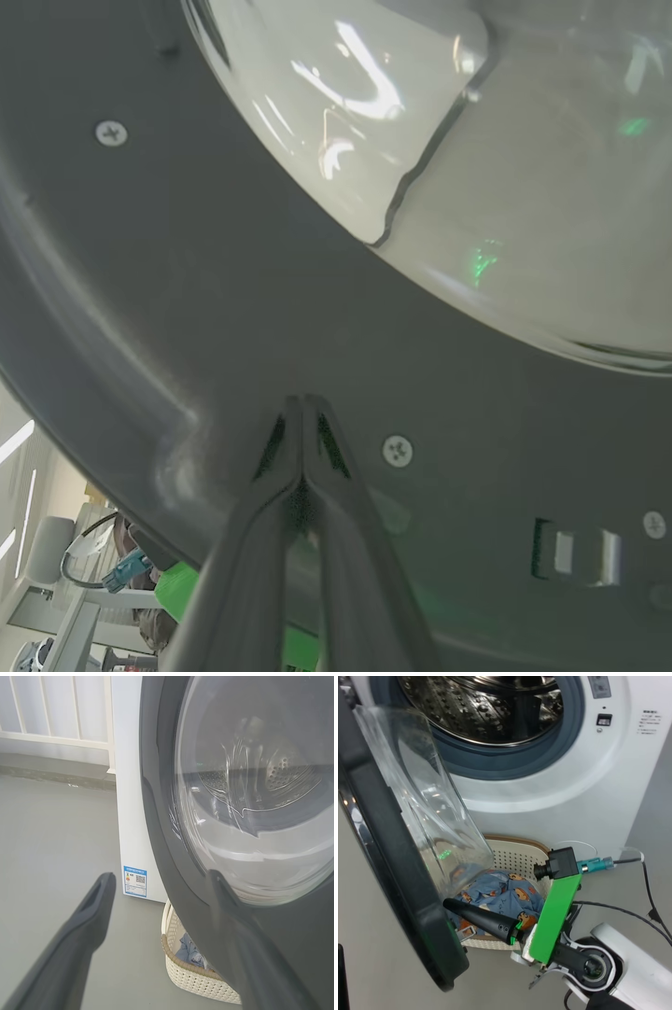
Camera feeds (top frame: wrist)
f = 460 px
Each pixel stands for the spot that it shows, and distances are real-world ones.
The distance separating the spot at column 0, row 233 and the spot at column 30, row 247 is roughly 1cm.
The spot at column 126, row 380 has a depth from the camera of 11cm.
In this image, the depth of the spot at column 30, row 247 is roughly 11cm.
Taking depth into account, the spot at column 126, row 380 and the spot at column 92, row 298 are 2cm apart.
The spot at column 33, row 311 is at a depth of 11cm.
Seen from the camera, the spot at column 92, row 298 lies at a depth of 11cm.
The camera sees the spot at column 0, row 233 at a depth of 11cm.
